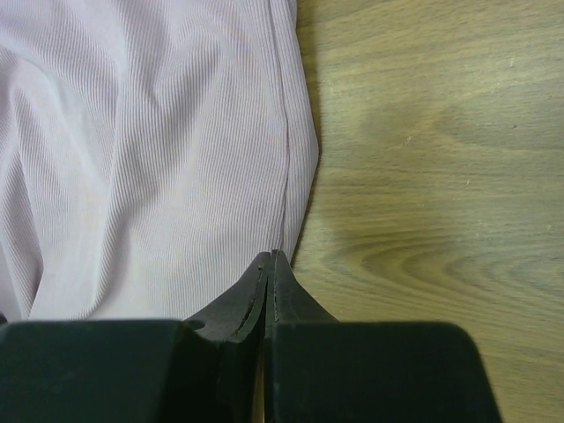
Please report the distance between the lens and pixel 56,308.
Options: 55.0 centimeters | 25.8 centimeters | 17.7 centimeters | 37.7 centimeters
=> 25.8 centimeters
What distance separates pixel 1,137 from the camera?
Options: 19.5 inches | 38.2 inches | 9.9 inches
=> 9.9 inches
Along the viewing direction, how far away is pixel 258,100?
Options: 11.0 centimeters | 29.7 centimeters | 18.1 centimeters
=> 18.1 centimeters
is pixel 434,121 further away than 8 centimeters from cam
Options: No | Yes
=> Yes
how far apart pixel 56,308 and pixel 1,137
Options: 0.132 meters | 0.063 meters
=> 0.132 meters
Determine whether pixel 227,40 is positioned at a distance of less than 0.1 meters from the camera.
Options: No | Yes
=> No
